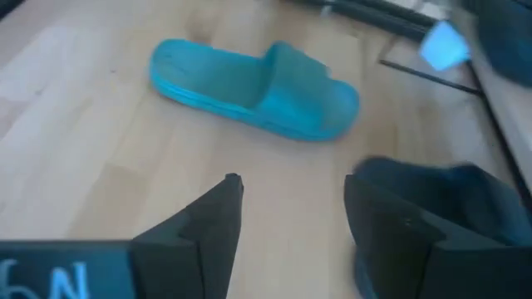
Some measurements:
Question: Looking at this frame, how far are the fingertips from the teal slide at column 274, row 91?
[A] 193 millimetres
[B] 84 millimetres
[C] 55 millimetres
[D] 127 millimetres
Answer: A

